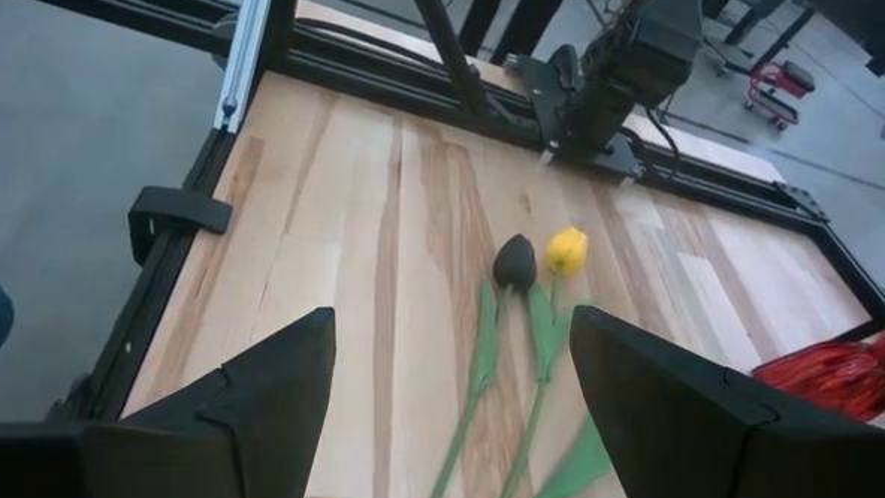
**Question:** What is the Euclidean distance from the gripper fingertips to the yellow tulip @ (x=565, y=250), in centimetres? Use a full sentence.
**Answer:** The separation between the fingertips and the yellow tulip @ (x=565, y=250) measures 31.7 centimetres.

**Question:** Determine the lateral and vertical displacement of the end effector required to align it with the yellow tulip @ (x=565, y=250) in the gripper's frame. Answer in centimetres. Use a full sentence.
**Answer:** The alignment correction needed for the yellow tulip @ (x=565, y=250) in the gripper's own frame is 12.0 centimetres right and 9.3 centimetres down.

